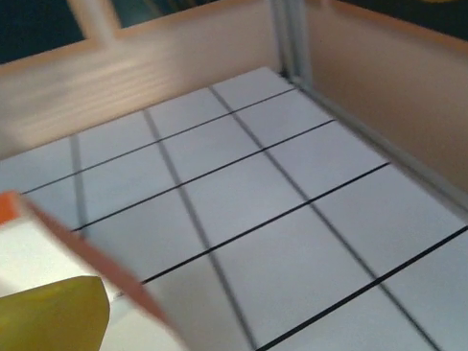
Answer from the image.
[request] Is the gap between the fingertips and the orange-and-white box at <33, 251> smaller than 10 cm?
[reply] no
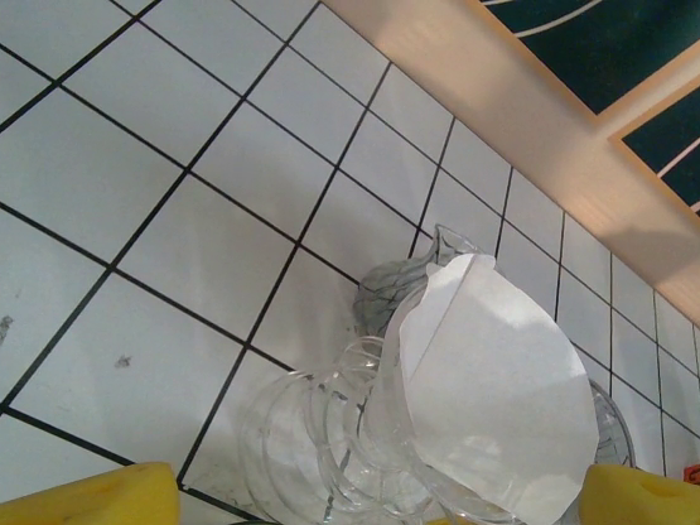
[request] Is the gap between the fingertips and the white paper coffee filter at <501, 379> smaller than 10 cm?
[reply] no
